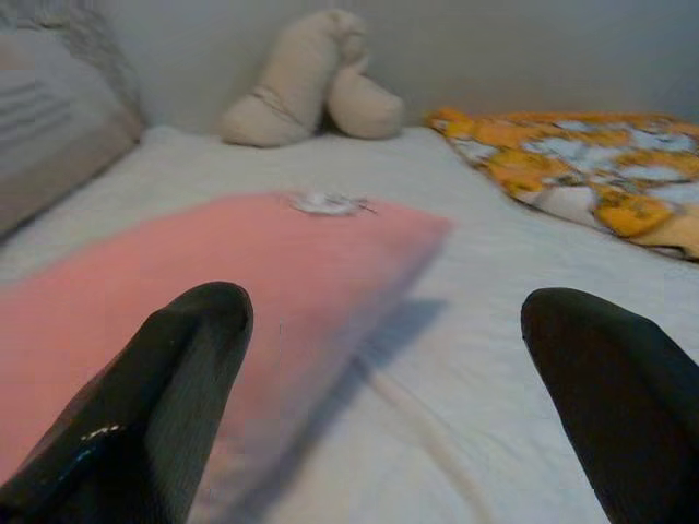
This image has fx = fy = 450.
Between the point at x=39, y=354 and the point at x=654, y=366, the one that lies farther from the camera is the point at x=39, y=354.
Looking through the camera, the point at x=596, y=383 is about 77 mm away.
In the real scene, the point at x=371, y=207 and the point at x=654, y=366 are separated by 342 mm, point to point.
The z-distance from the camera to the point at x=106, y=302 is 249 mm.
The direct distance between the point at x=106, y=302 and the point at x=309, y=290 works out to 120 mm.
